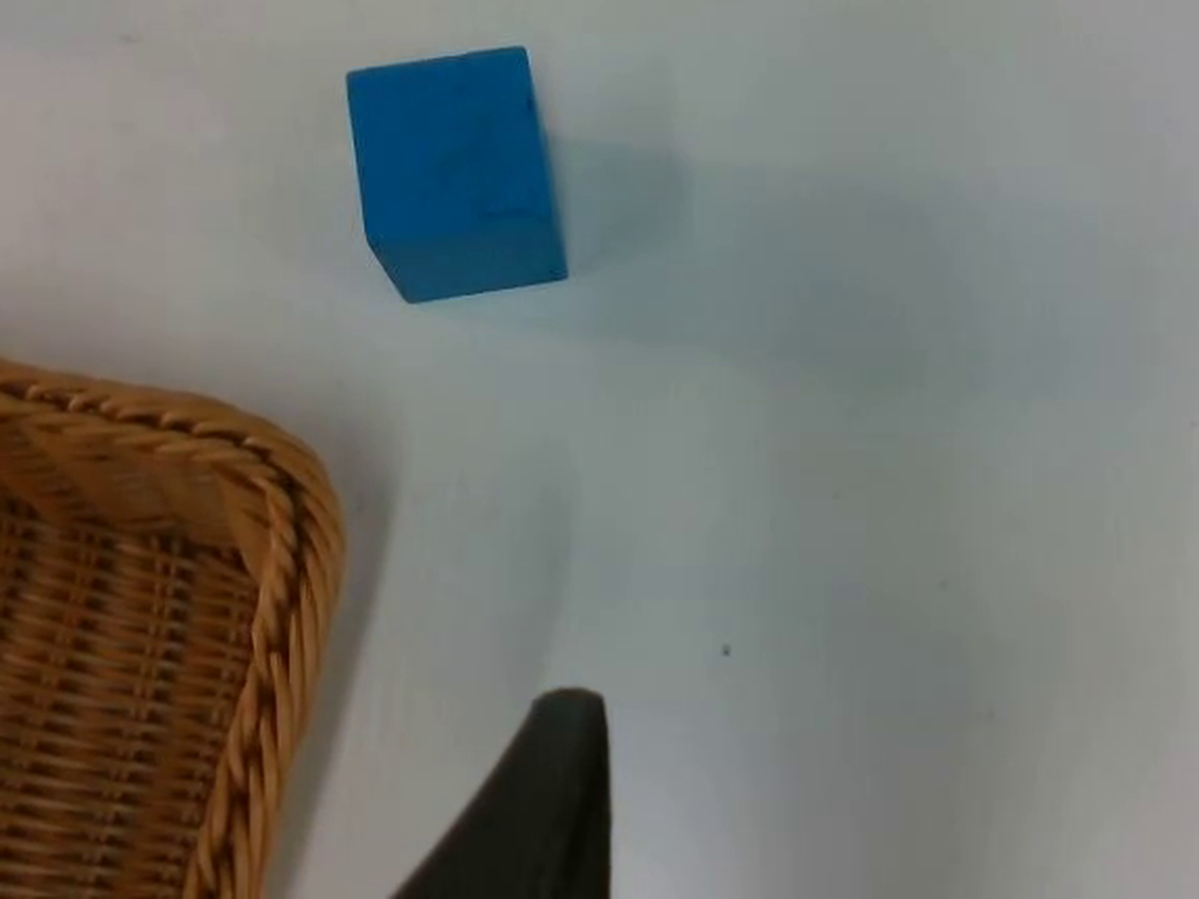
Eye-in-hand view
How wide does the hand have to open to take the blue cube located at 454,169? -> 5.1 centimeters.
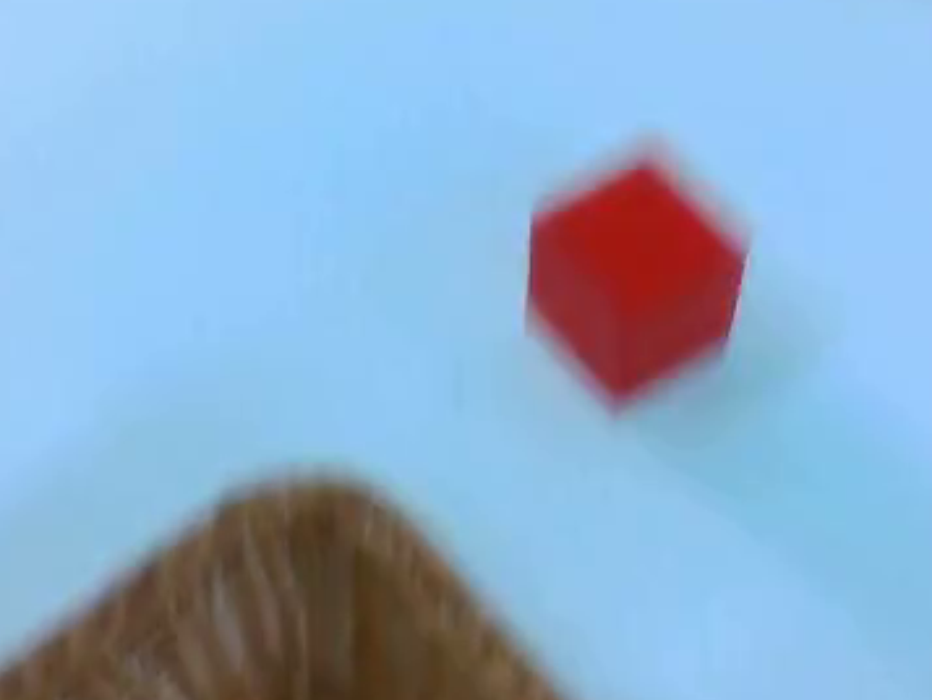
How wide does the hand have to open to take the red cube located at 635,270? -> 6.4 centimeters.
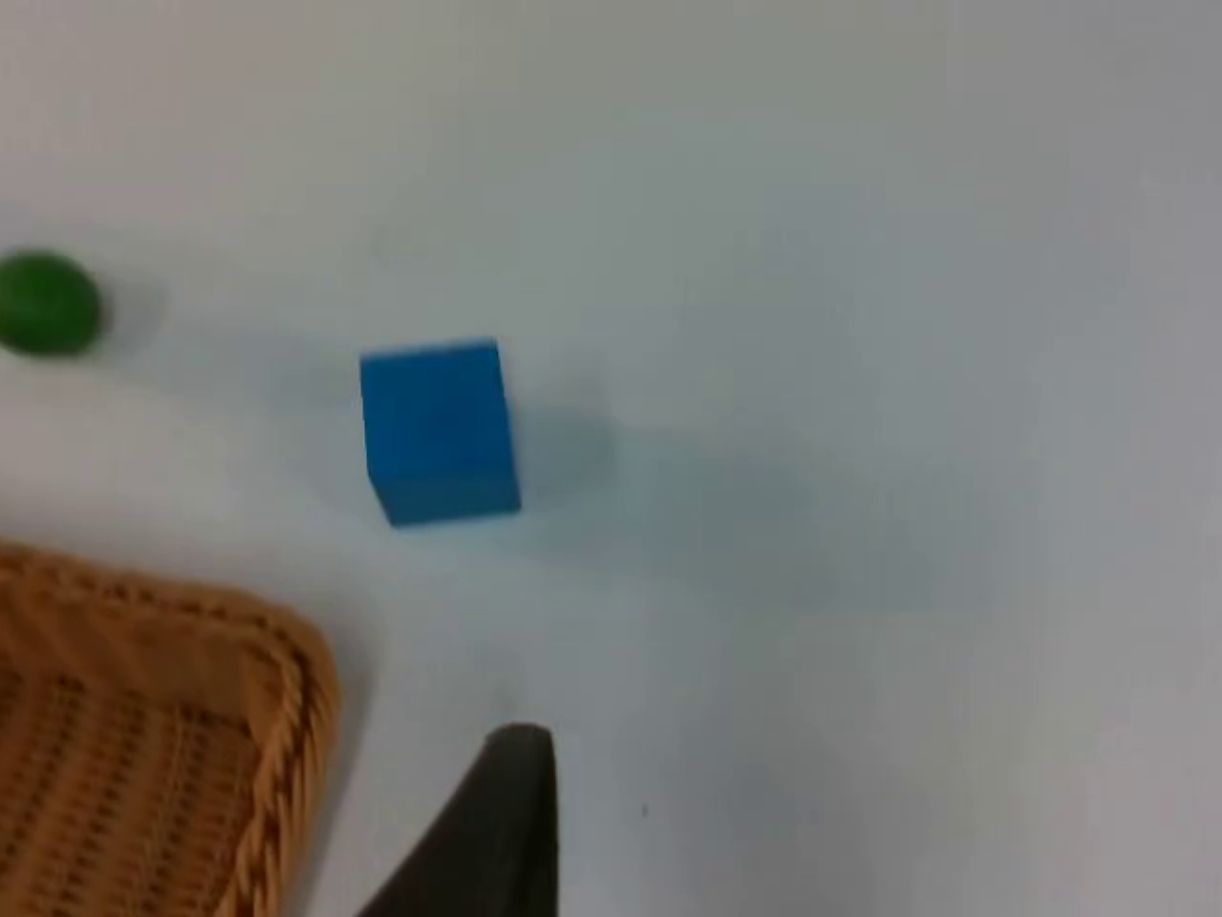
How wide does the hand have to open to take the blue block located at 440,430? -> 4.9 centimeters.
